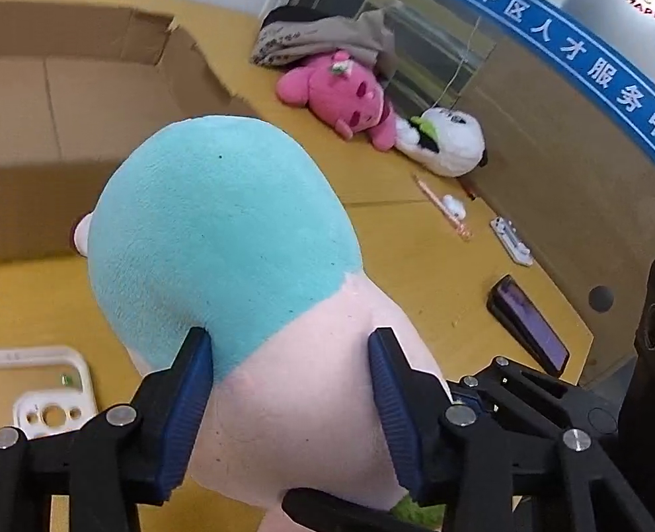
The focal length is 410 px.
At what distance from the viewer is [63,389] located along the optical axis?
0.646 feet

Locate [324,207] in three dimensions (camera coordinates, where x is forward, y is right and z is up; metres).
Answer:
(0.128, -0.001, 0.018)

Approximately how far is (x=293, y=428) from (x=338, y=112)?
0.579 metres

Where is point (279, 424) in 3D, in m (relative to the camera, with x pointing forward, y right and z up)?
(0.108, -0.013, -0.045)

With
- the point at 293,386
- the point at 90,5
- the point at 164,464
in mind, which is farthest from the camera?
the point at 90,5

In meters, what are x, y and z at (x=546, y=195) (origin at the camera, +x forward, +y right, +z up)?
(0.732, 0.448, 0.133)

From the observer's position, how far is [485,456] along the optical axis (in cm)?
7.2

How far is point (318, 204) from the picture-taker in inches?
4.97

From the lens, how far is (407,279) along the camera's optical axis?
1.543 ft

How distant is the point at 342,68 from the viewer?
0.572 metres

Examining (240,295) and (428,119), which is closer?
(240,295)

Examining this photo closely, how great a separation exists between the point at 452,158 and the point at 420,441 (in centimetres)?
68.9

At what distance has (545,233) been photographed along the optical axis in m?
0.747

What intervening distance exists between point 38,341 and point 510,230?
74.6cm

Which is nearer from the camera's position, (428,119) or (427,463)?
(427,463)

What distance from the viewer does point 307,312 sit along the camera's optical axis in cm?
11.7

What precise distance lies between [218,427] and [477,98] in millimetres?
869

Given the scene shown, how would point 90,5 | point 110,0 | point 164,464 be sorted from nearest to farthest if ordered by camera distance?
point 164,464 → point 90,5 → point 110,0

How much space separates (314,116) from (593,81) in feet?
1.822

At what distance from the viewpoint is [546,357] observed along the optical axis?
0.489 meters

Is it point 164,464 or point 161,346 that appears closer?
point 164,464

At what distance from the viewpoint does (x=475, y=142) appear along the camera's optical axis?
0.696m

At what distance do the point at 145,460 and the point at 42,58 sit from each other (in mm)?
519
